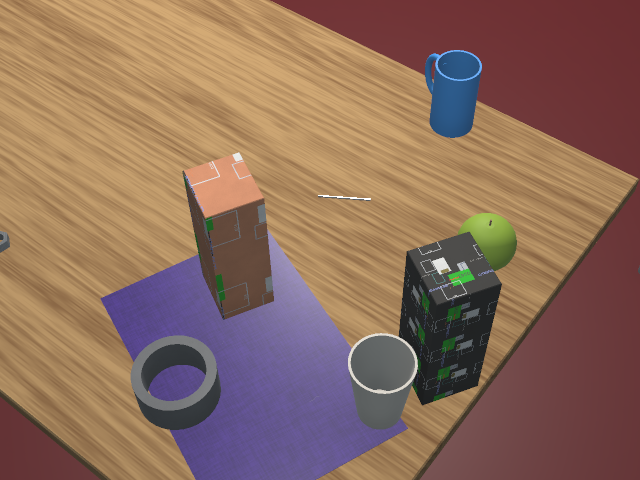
Operator: How far does the spot at <356, 374> lie from the point of view of this shot? A rough figure will do.
Robot: 105 cm.
Operator: The cup near <381, 373> is less than 60 cm from camera, true?
Robot: No.
Operator: depth from camera for the box near <230, 234>
A rough figure will do.
Robot: 105 cm.
Operator: How far away does the spot at <473, 346> sit from the point where this was shot? A rough figure will do.
Robot: 103 cm.
Operator: Which is further off, the spot at <147, 75> or the spot at <519, 411>?
Robot: The spot at <519, 411>.
Operator: I wonder if the spot at <419, 293> is further away from the camera than the spot at <204, 121>.
Robot: No.
